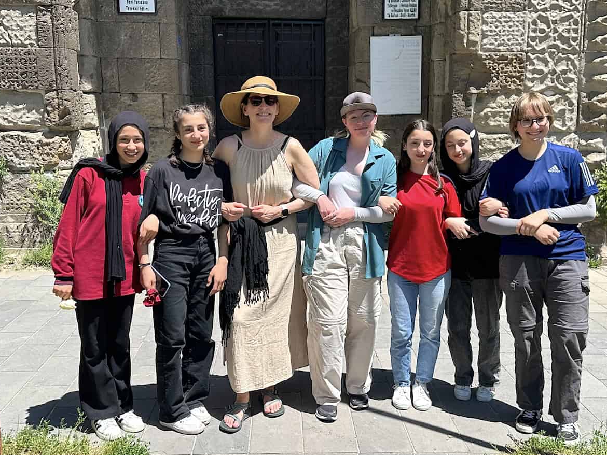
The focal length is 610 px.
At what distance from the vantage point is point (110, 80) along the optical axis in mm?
7590

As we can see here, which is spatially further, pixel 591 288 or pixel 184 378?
pixel 591 288

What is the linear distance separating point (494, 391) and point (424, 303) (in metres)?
0.77

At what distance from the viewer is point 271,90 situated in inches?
131

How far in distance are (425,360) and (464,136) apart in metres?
1.35

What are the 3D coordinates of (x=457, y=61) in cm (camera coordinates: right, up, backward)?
(168, 181, -659)

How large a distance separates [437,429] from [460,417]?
22cm

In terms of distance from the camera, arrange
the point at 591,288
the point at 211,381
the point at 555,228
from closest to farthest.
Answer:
1. the point at 555,228
2. the point at 211,381
3. the point at 591,288

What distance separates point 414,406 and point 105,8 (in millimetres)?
6125

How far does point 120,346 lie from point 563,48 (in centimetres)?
561

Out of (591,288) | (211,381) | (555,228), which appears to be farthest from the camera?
(591,288)

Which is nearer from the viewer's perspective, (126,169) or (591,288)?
(126,169)

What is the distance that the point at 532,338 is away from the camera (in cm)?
323

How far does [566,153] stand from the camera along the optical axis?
3.16 m

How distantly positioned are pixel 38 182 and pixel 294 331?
454 centimetres

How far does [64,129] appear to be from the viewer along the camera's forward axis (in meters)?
6.93

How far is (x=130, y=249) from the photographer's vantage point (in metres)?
3.26

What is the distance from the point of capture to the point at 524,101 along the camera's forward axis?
3.11 metres

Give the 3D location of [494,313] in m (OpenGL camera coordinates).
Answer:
(1.12, -0.50, -3.55)

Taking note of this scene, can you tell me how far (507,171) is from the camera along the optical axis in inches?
128

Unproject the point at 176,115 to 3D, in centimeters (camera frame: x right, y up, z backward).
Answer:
(-67, 59, -323)

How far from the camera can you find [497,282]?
3.53 meters
